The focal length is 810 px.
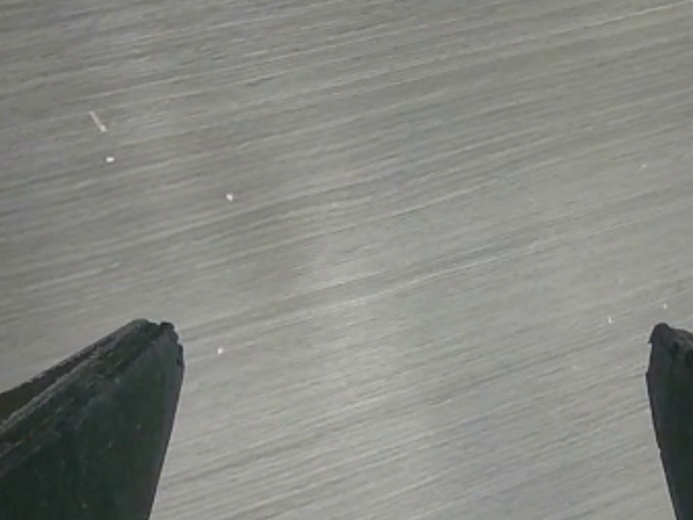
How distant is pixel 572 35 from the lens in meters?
0.41

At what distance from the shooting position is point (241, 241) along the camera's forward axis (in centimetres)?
39.1

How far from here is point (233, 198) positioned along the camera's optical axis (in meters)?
0.39

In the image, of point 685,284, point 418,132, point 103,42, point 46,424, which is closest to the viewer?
point 46,424

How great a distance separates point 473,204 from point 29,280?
21.2 centimetres

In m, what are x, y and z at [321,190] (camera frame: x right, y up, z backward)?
(-0.011, 0.034, -0.395)

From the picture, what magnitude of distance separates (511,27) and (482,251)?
116mm

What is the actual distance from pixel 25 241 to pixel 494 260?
0.730 feet

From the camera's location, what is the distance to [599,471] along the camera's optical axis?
433mm

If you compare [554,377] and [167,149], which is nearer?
[167,149]

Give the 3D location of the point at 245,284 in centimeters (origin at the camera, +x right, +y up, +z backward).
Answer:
(-4.7, -1.2, -39.3)

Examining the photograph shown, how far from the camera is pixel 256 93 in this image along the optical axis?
1.269ft

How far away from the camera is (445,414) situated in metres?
0.41

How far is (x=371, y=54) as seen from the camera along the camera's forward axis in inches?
15.50

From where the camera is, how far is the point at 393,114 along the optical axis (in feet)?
1.30

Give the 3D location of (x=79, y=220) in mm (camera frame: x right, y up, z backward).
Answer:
(-120, 18, -379)

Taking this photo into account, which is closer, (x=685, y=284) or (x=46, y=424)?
(x=46, y=424)

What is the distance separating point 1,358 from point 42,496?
303 millimetres

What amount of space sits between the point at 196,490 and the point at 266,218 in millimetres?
134

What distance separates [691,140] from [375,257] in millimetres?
188

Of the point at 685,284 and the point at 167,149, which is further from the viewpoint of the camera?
the point at 685,284

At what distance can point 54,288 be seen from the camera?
0.38 metres

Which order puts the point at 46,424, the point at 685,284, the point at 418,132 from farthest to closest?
1. the point at 685,284
2. the point at 418,132
3. the point at 46,424
